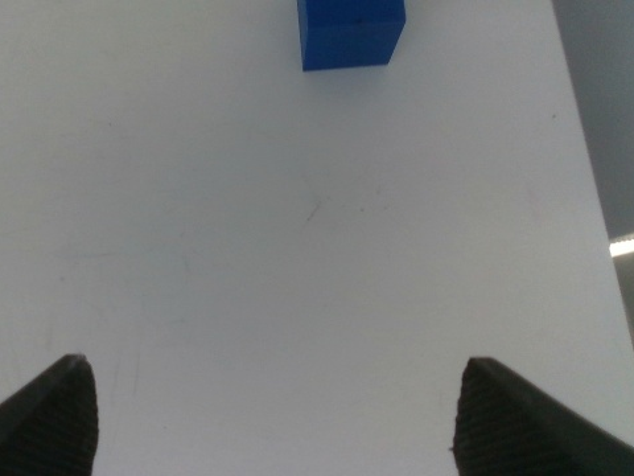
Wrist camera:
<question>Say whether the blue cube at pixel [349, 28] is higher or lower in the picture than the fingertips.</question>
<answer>In the picture, the blue cube at pixel [349, 28] appears higher than the fingertips.</answer>
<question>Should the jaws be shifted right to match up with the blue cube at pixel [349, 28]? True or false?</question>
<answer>true</answer>
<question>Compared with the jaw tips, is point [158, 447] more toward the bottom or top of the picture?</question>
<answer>Point [158, 447] is closer to the bottom edge than the jaw tips.</answer>
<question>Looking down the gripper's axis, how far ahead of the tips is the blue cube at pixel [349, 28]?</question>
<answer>Still 9 in.</answer>
